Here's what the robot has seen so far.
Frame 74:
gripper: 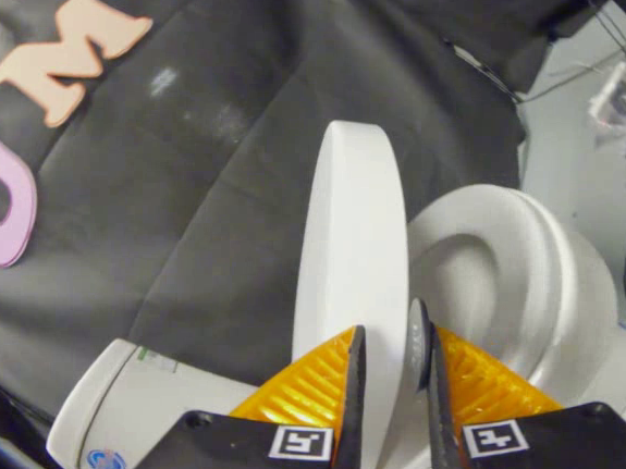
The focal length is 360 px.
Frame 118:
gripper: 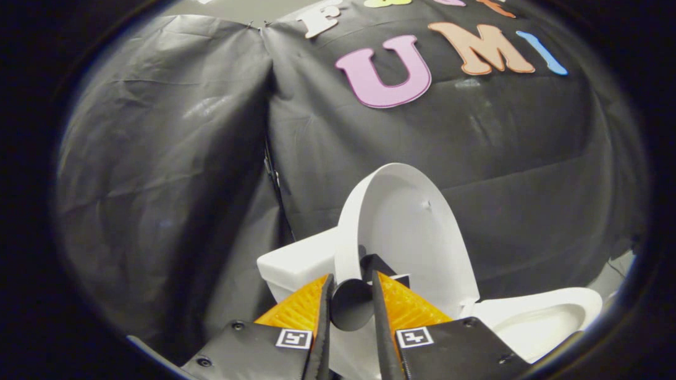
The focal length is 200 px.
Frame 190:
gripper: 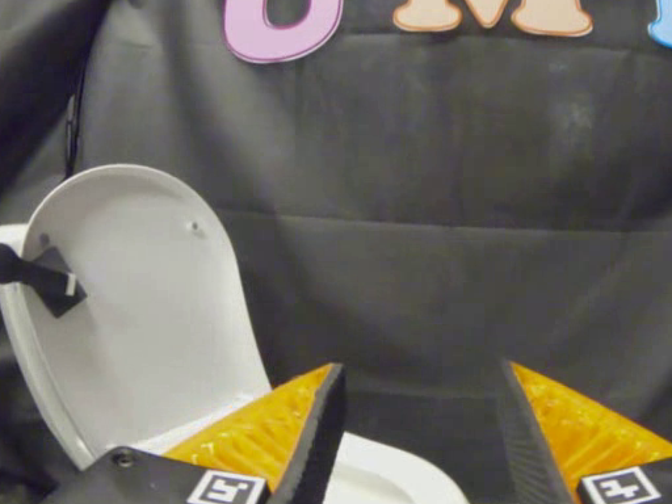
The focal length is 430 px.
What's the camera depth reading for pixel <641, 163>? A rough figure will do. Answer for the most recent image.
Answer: about 56 centimetres
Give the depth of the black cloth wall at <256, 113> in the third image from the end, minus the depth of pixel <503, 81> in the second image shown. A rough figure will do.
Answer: 33 centimetres
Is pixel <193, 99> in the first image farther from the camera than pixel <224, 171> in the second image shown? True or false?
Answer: true
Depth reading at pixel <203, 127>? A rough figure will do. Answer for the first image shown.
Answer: about 67 centimetres
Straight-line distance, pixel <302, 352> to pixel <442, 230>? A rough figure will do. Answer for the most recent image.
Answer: about 37 centimetres
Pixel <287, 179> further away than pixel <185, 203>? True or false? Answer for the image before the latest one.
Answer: true
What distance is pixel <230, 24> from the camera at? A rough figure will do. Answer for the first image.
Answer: about 68 centimetres
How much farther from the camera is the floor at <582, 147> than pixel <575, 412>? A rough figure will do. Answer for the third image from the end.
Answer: about 51 centimetres
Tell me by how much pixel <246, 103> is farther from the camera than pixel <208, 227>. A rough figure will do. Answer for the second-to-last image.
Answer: about 16 centimetres
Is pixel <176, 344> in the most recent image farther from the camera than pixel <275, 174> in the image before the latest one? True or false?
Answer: false
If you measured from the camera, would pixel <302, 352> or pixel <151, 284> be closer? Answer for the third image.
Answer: pixel <151, 284>
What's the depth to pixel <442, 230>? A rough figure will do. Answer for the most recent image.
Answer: about 68 centimetres
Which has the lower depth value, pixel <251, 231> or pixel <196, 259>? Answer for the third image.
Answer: pixel <196, 259>
